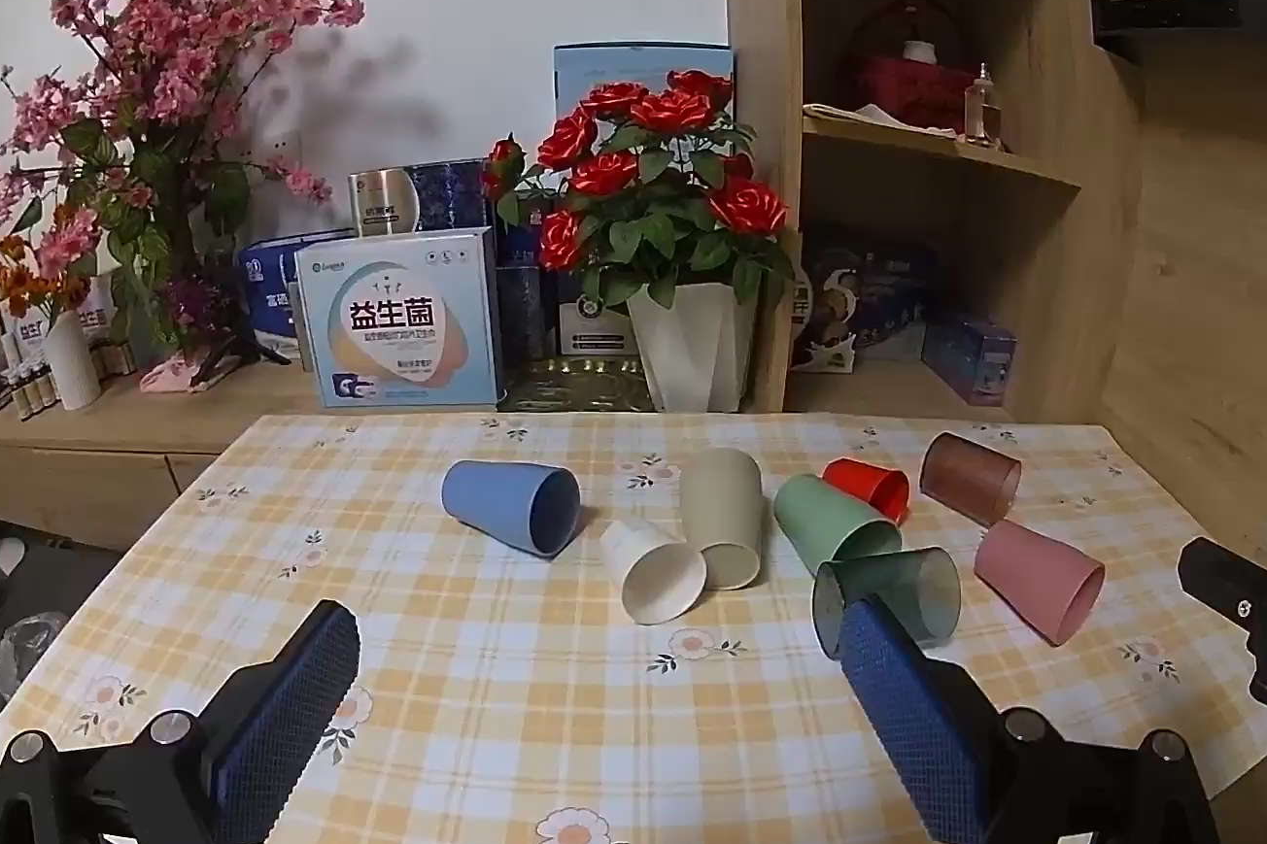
Would the pink cup at 1039,575 be right of centre in a horizontally flipped copy of this image?
no
The arm must reach the green cup at 823,523, starting from the pink cup at 1039,575; which direction across the image is that, right or left?
left
Nudge the green cup at 823,523 a little leftward in the picture: are the blue cup at 527,505 and the green cup at 823,523 then closer together or further apart?
closer together
